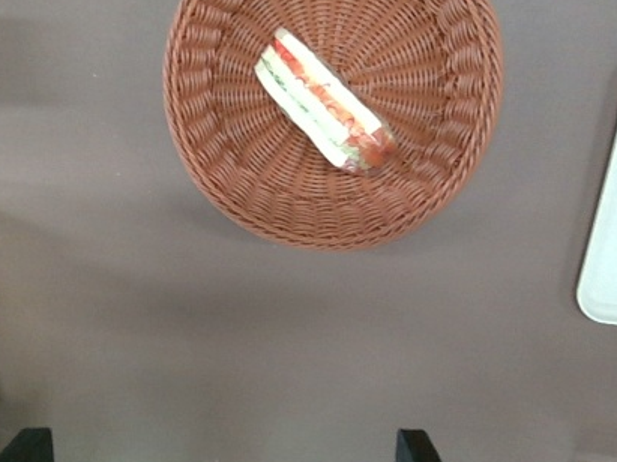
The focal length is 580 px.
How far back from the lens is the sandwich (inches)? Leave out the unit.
18.6
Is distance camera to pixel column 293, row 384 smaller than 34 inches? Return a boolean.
true
